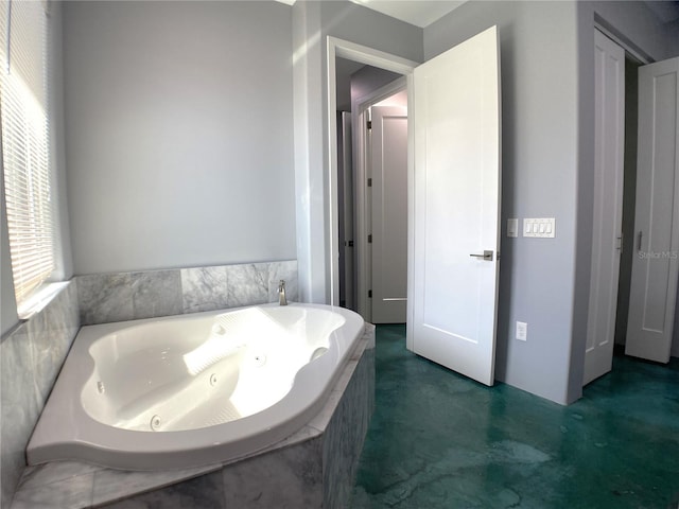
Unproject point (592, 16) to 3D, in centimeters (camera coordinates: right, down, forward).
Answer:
(135, -127, 179)

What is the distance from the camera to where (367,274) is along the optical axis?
349cm

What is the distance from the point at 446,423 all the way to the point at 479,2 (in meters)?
2.57

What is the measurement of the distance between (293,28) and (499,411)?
2.71m

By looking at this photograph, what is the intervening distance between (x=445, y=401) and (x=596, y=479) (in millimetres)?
735

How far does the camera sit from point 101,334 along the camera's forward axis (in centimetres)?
161

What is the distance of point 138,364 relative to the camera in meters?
1.64

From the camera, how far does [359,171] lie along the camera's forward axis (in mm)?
3469

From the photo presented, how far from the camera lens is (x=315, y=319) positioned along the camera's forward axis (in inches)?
76.6

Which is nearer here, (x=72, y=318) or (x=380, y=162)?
(x=72, y=318)

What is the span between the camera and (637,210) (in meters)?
2.48

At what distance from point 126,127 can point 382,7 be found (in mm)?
1826

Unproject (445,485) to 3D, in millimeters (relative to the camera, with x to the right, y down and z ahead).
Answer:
(410, 896, 1299)

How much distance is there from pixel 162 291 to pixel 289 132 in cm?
132

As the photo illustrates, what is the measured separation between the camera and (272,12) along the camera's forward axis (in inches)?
87.6

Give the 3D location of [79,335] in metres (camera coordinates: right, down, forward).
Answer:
(-1.26, 0.39, 1.62)

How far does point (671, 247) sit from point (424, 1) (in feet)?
7.92

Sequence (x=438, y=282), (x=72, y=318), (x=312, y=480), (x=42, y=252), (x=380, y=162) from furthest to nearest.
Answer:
(x=380, y=162) > (x=438, y=282) > (x=72, y=318) > (x=42, y=252) > (x=312, y=480)

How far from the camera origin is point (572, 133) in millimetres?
1750

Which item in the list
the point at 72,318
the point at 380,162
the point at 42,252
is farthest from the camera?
the point at 380,162

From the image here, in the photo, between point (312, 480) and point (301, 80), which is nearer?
point (312, 480)

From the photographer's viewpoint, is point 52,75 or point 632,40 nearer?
point 52,75

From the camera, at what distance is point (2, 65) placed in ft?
2.98
